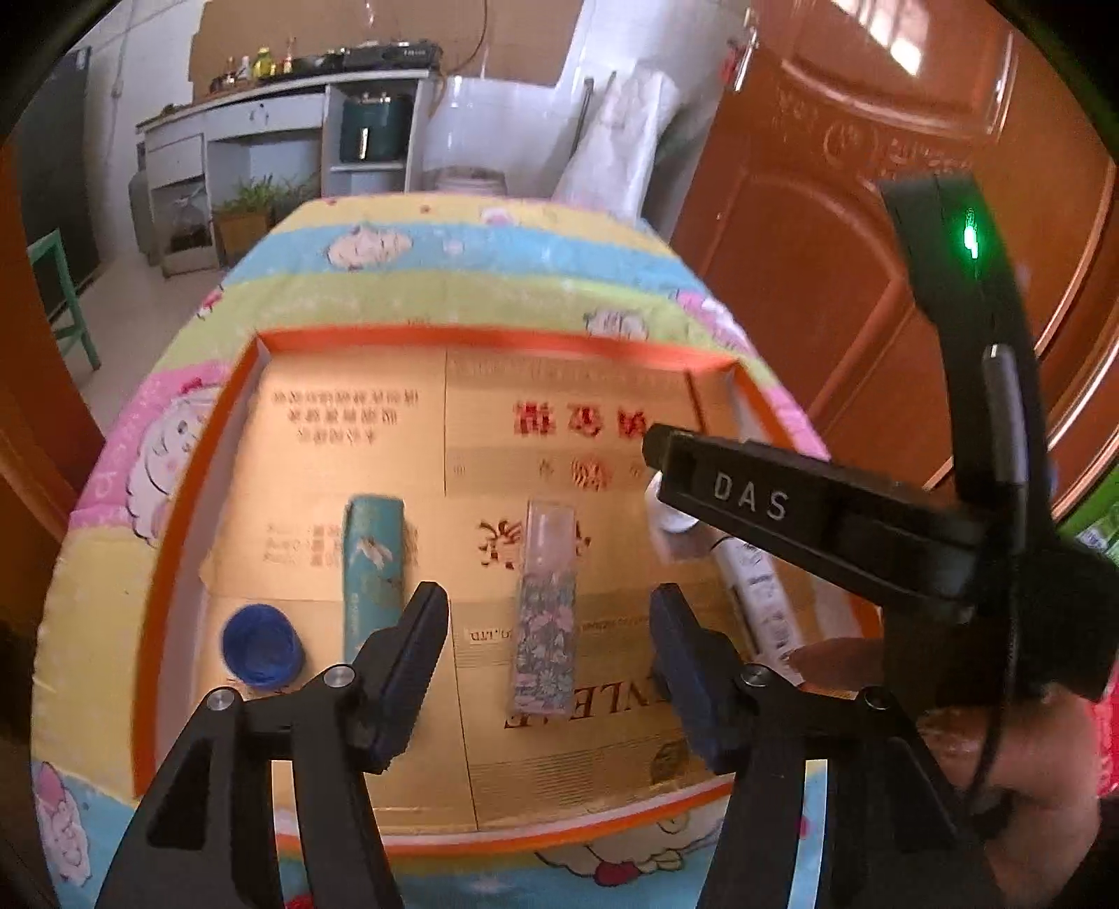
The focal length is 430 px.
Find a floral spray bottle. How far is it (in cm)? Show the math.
Location: (546, 609)
Edge pixels: (515, 611), (576, 615)
Span in pixels = sqrt((576 - 515)^2 + (615 - 611)^2) = 61 px
Actual span: about 2.1 cm
Distance = focal length * actual span / span in pixels = 430 * 2.1 / 61 = 14.8 cm
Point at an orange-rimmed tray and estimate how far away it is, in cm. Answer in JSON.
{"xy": [490, 341], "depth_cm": 22.6}
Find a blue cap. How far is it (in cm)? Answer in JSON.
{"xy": [263, 647], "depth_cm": 11.5}
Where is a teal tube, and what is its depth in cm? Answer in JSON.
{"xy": [373, 560], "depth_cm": 14.4}
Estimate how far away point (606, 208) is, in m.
1.18
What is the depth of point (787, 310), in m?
0.62
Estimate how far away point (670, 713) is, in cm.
14.4
